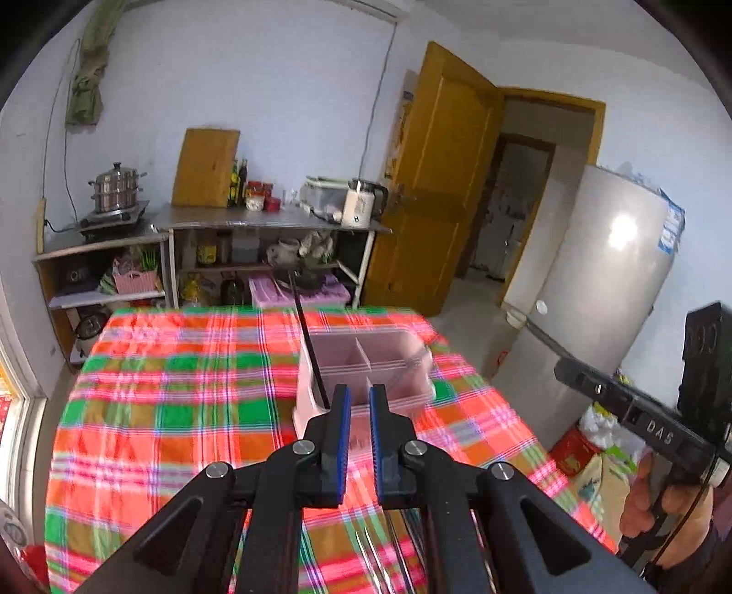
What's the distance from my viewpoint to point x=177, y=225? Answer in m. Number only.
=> 0.93
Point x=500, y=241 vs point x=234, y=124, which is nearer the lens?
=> point x=234, y=124
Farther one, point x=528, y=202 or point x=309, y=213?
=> point x=528, y=202
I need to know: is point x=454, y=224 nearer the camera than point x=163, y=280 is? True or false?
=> False.
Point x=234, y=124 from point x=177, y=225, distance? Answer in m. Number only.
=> 0.71
